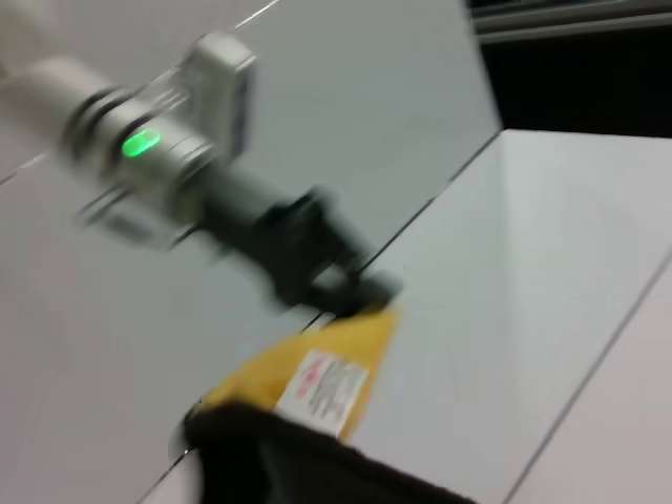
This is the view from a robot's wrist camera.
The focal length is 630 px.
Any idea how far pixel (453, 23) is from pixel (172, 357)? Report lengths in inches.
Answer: Around 26.3 inches
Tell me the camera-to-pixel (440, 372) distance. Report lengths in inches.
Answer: Around 29.6 inches
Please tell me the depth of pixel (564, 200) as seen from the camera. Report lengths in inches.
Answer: Around 35.0 inches
